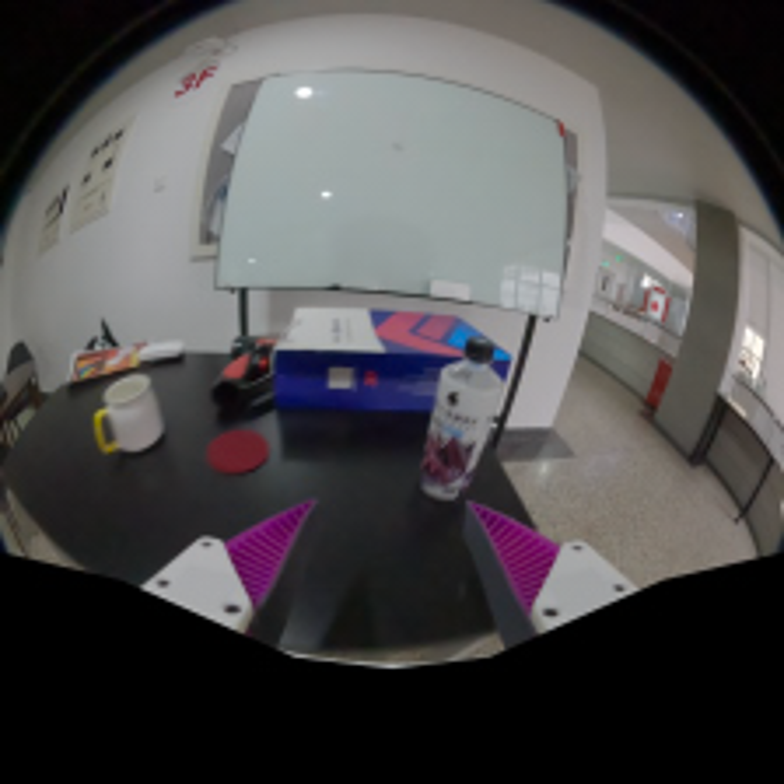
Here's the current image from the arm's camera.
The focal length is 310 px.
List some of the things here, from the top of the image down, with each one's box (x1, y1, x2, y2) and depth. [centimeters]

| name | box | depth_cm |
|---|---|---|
| glass whiteboard | [217, 70, 567, 315] | 77.4 |
| blue cardboard box | [273, 308, 483, 410] | 47.4 |
| clear plastic bottle | [420, 336, 504, 500] | 28.3 |
| black and red tool | [214, 336, 276, 406] | 48.3 |
| red round coaster | [206, 430, 270, 472] | 37.5 |

